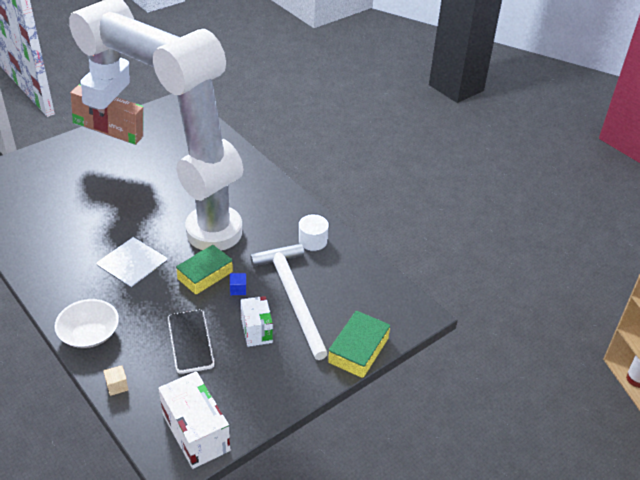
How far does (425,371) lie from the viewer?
8.710ft

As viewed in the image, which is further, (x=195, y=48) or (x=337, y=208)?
(x=337, y=208)

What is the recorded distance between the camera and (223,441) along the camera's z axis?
4.460 feet

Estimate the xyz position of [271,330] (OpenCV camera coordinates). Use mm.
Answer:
(-91, 170, 1540)

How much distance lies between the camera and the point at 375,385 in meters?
2.606

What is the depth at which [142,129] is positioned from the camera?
1.875 meters

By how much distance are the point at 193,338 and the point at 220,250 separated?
0.218 metres

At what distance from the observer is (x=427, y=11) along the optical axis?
4.320 meters

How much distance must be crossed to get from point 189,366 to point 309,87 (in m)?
2.547

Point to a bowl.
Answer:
(86, 323)

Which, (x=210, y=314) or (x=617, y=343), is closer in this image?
(x=210, y=314)

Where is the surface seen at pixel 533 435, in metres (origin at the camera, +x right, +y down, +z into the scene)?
(0.648, 0.593, 2.491)

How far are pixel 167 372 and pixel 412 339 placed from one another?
18.42 inches

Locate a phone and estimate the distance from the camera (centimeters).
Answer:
(190, 341), 155.0 centimeters

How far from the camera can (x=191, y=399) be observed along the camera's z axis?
136.9cm

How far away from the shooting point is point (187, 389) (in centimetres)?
138.4

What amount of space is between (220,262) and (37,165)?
1.899 ft

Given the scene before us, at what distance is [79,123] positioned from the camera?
6.186ft

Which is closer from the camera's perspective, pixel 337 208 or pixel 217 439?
pixel 217 439
